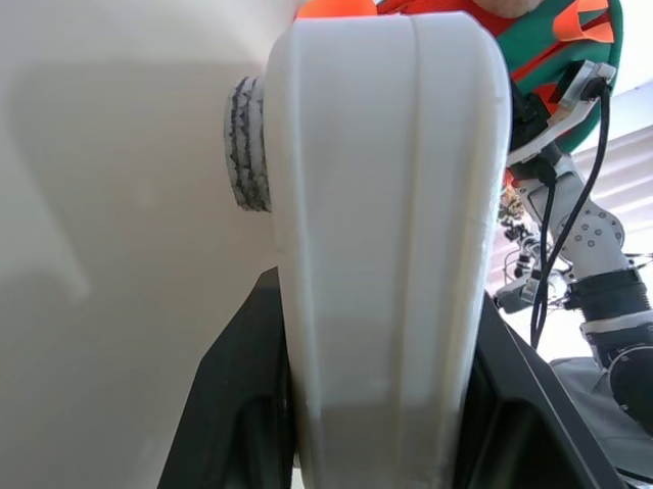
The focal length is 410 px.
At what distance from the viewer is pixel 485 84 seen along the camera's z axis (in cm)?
5.6

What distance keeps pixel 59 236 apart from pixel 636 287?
1.325 ft

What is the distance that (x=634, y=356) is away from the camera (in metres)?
0.328

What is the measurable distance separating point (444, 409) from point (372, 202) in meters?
0.034

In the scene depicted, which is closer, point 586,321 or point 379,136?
point 379,136

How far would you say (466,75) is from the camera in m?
0.056

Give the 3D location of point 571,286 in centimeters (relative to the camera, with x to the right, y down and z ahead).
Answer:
(22.0, 3.8, 35.8)

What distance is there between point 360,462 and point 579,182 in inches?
14.24

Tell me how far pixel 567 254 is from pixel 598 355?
93 mm

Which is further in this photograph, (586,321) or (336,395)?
(586,321)

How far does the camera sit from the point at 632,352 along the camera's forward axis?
0.330 m

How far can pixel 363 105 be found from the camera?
57 mm

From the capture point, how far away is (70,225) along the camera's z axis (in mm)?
88

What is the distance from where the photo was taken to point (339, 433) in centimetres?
6.5

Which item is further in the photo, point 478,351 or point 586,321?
point 586,321

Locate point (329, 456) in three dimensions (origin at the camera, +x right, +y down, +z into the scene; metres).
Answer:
(0.001, 0.035, 0.067)

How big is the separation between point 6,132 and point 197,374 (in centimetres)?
6.5

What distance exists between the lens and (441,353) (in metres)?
0.059

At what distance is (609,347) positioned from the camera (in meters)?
0.342

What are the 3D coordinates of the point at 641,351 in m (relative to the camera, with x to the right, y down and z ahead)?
(0.258, 0.088, 0.326)
